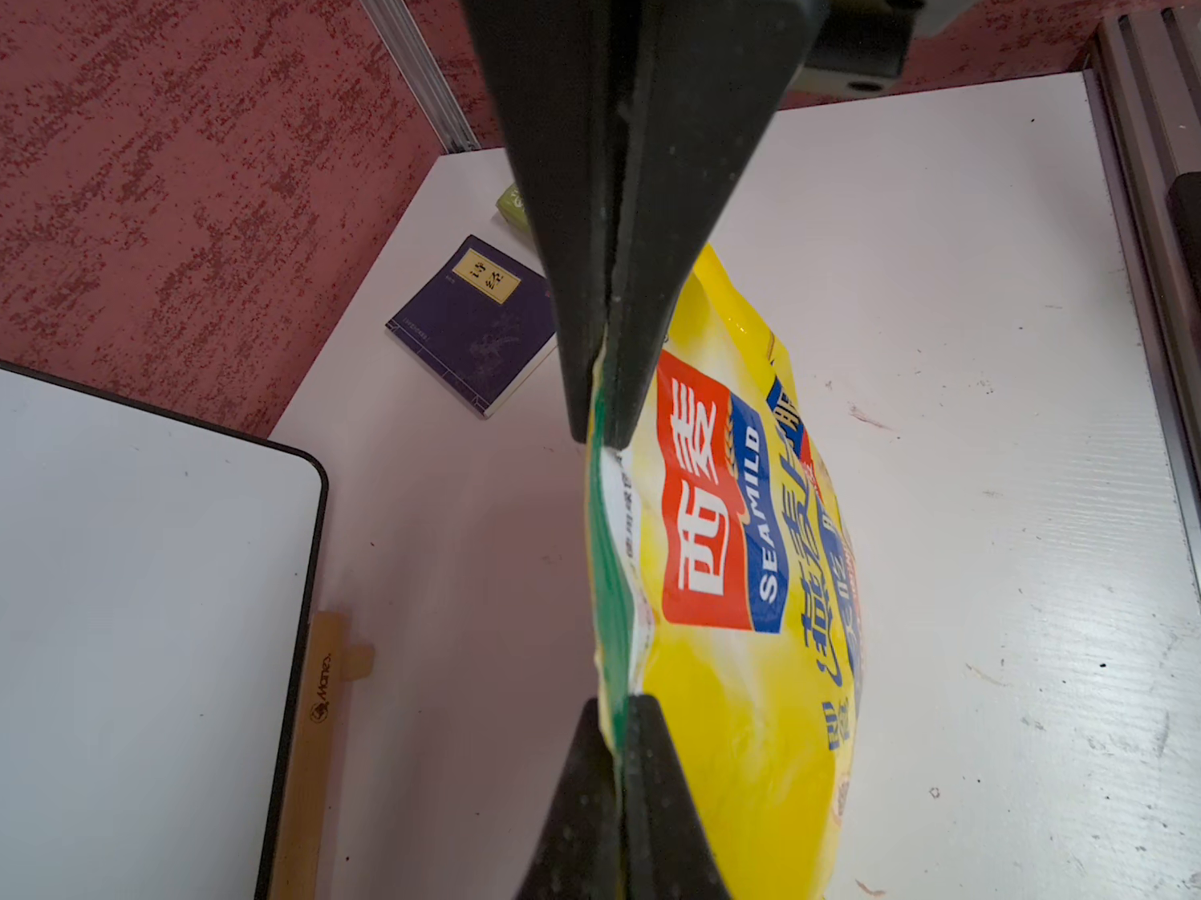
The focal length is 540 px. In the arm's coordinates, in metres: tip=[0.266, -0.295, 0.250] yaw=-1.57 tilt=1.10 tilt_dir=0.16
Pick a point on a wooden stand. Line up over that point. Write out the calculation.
Wooden stand: pixel (320, 687)
Spot straight below the gripper: (757, 782)
Offset right in the image: about -0.248 m
Offset up in the image: about 0.047 m
Image right, in the arm's axes = (cos(yaw), sin(yaw)) = (cos(-1.57), sin(-1.57)) = (0.001, -1.000)
Image up, in the arm's axes = (-sin(yaw), cos(yaw)) = (1.000, 0.001)
Move = offset right * image right + offset up * image up = -0.248 * (0.001, -1.000) + 0.047 * (1.000, 0.001) = (0.047, 0.248) m
Target = tip + move = (0.266, -0.295) + (0.047, 0.248) = (0.313, -0.047) m
Length of the move = sqrt(0.047^2 + 0.248^2) = 0.252 m
Lined up before moving (within 0.02 m)? 0.252 >= 0.02, so no
